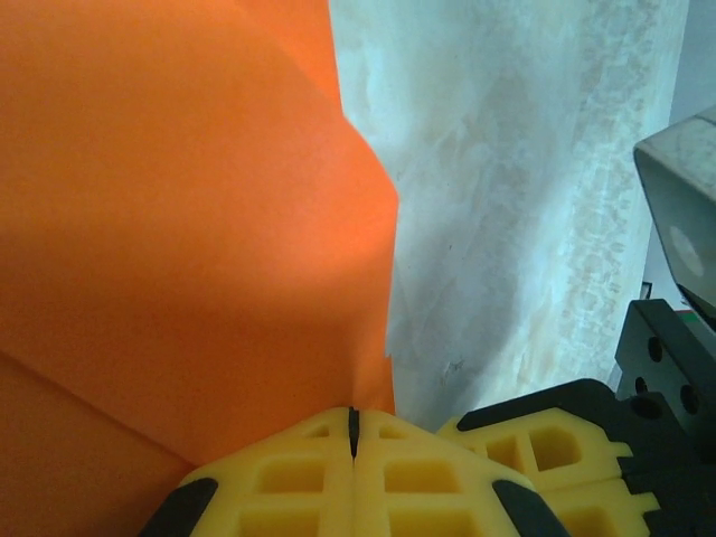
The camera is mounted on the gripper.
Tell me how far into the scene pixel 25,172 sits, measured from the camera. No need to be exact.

The depth is 5 cm.

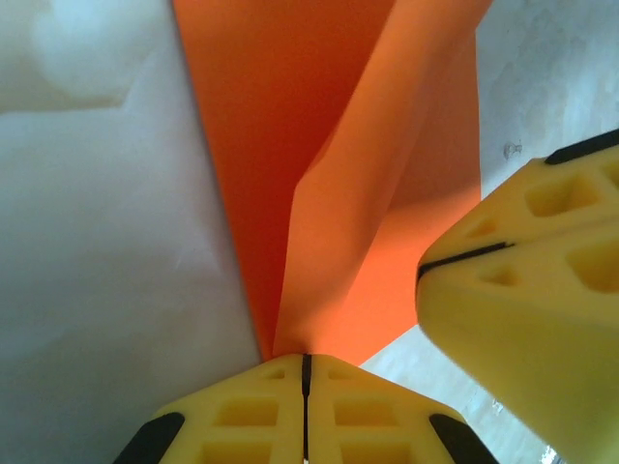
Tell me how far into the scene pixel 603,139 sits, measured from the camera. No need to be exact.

The depth is 8 cm.

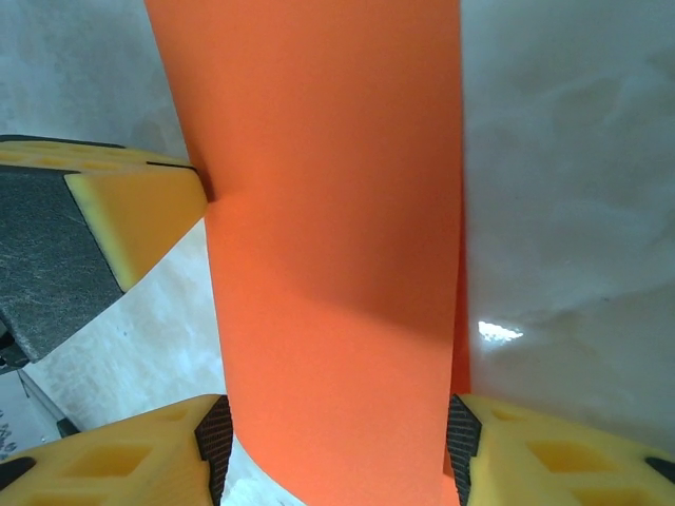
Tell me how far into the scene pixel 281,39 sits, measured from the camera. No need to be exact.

The depth is 10 cm.

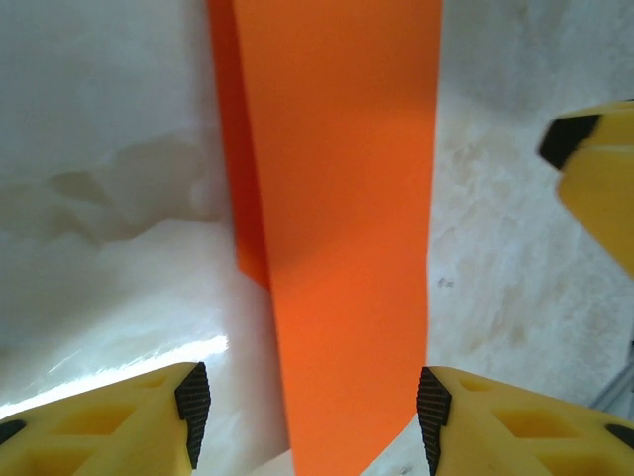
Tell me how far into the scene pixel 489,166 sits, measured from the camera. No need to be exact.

The depth is 22 cm.

